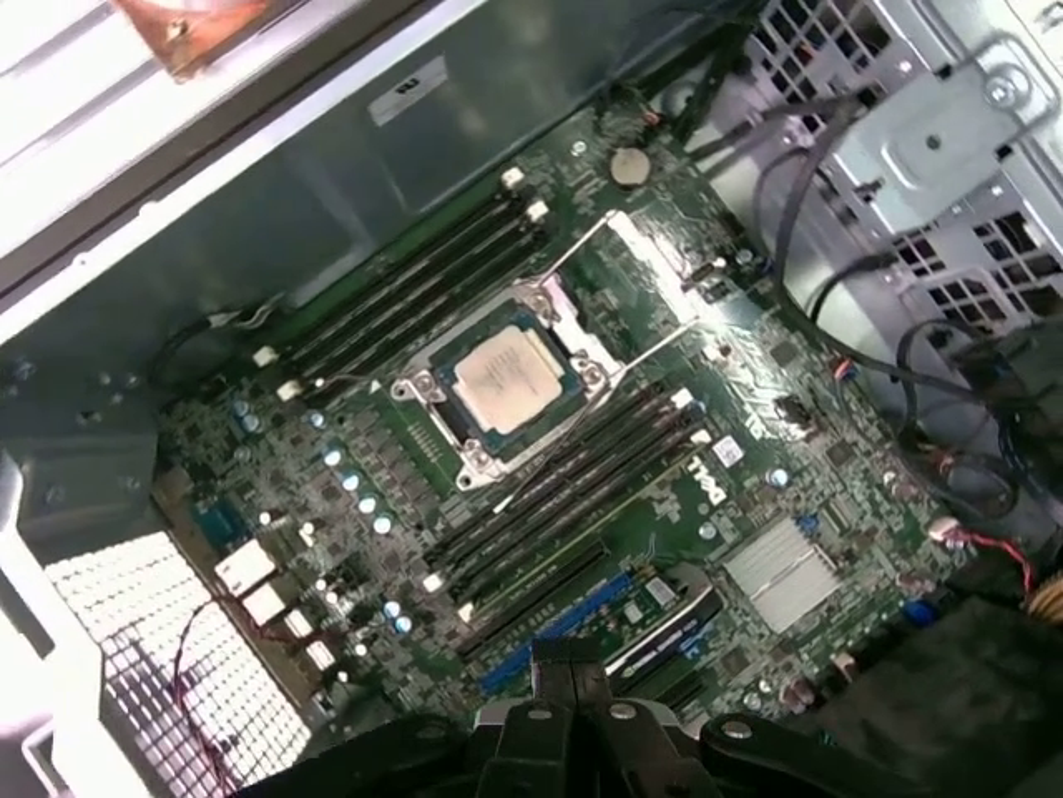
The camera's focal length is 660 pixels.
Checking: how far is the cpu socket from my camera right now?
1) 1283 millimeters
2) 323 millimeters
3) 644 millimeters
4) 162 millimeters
2)

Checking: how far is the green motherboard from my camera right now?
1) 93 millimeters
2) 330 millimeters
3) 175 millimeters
2)

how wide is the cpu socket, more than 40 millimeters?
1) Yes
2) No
1)

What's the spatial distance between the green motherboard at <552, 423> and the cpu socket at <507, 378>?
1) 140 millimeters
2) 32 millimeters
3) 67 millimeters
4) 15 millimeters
2)

